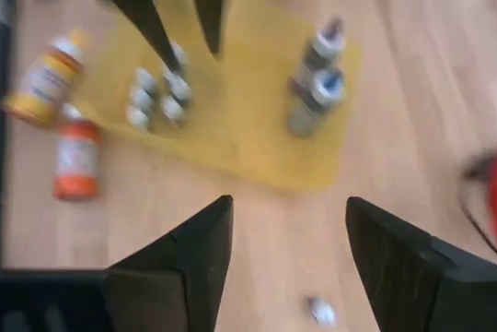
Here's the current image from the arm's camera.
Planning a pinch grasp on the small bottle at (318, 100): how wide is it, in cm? 2.8
